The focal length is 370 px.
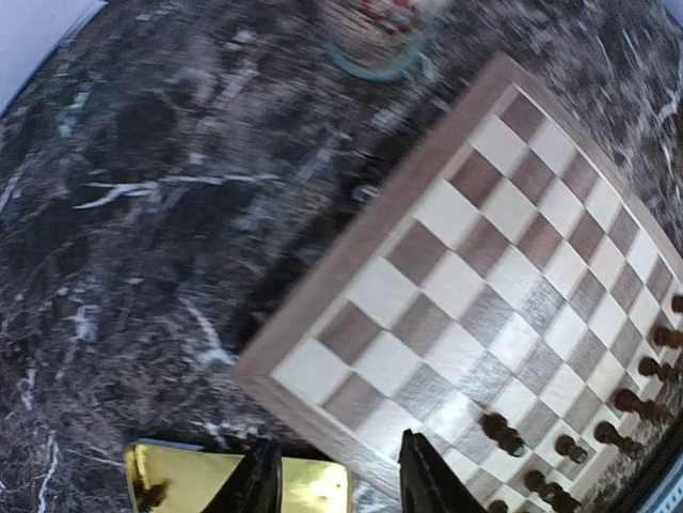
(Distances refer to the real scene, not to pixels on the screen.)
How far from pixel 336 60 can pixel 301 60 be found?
0.029m

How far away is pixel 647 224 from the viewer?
21.3cm

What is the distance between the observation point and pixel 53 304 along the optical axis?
0.797 feet

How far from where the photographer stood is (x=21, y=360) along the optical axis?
0.241 metres

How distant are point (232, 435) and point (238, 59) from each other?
282mm

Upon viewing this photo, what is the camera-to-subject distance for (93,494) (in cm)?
23.5

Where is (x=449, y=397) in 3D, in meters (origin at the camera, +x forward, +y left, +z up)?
(0.209, -0.073, -0.086)

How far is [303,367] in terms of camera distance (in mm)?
208

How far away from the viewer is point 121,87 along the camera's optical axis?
0.250 m

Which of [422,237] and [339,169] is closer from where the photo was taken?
[422,237]

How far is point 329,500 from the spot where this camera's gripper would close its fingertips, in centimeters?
18.7

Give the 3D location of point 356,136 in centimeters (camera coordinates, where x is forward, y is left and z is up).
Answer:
(24.5, -1.7, 8.4)

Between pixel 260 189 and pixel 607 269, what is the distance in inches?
10.03

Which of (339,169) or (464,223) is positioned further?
(339,169)

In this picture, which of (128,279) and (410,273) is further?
(128,279)

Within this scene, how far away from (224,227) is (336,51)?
0.144 m

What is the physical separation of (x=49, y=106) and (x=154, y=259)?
197 mm

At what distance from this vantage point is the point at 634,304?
21.1 centimetres

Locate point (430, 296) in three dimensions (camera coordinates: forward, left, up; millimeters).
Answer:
(211, -58, -23)

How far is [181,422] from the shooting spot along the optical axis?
238 mm

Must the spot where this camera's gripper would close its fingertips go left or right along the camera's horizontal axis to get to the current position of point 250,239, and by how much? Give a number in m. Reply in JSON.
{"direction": "left", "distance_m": 0.058}

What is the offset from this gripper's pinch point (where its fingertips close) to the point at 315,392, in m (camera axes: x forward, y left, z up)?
(0.116, 0.013, -0.026)

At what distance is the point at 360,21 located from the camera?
176mm

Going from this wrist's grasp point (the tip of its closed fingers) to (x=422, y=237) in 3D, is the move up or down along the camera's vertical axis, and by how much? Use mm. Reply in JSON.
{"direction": "up", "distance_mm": 66}

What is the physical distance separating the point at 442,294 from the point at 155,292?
19.5 centimetres
